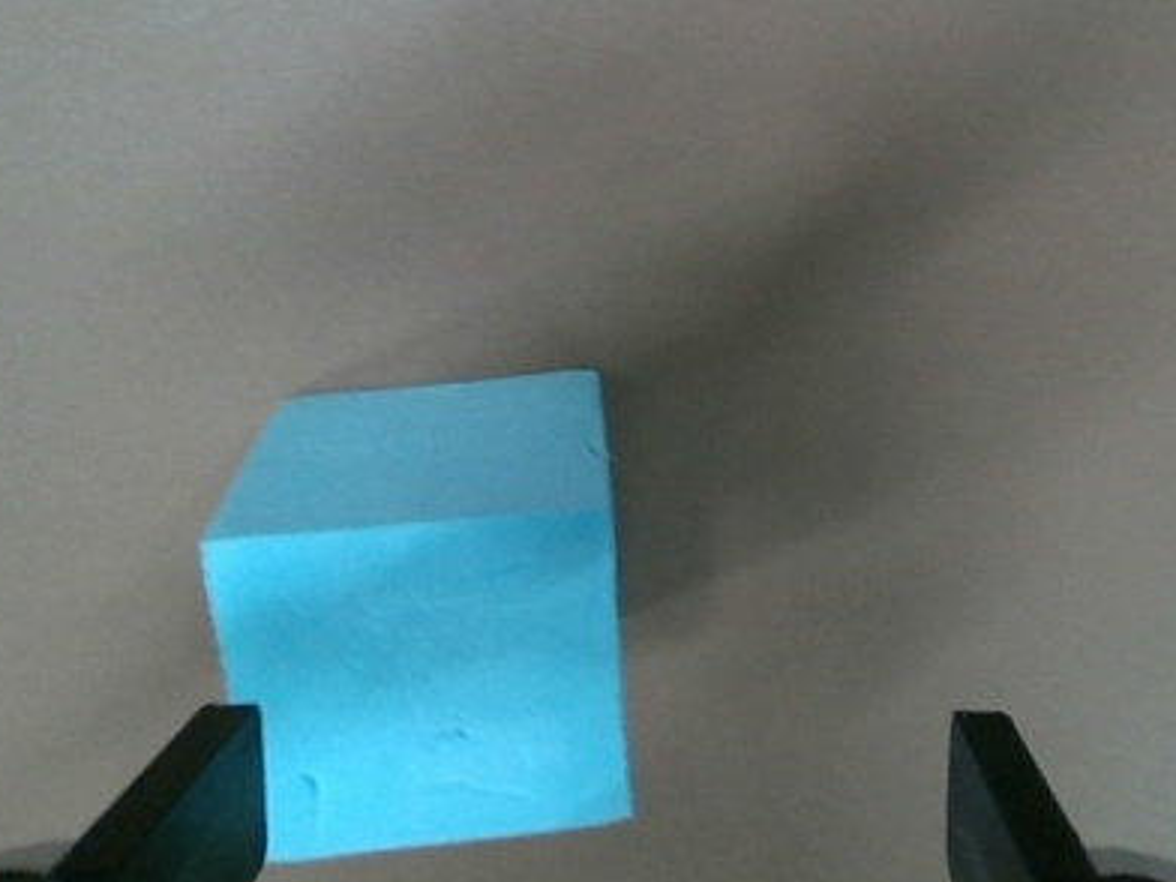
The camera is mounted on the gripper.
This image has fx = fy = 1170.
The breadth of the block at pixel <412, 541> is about 6.0 centimeters.
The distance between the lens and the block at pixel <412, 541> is 17.3 centimeters.
